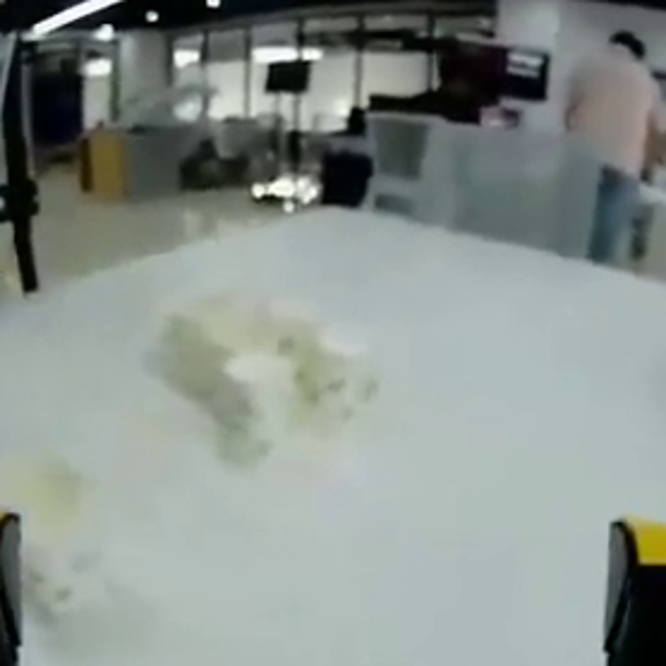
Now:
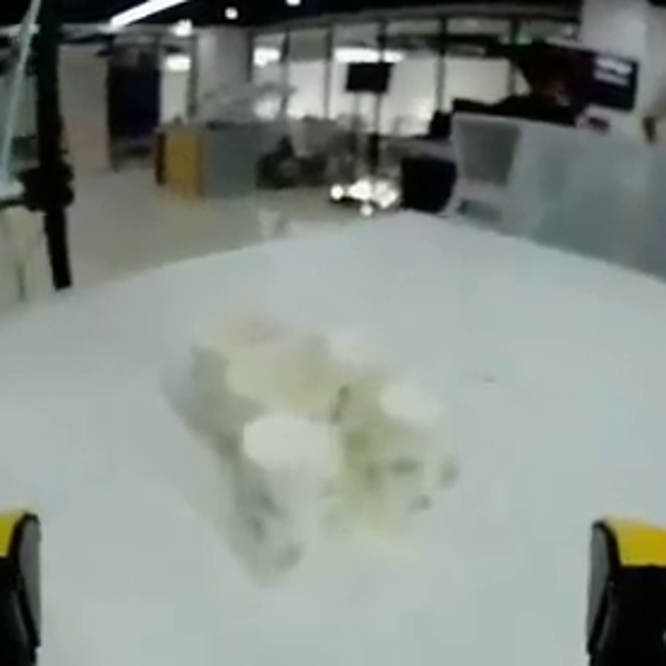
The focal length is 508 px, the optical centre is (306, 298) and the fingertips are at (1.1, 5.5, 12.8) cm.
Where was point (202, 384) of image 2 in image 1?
[172, 368]
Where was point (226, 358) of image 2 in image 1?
[191, 345]
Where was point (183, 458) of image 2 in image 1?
[160, 433]
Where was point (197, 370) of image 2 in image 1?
[166, 356]
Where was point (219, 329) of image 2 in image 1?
[181, 320]
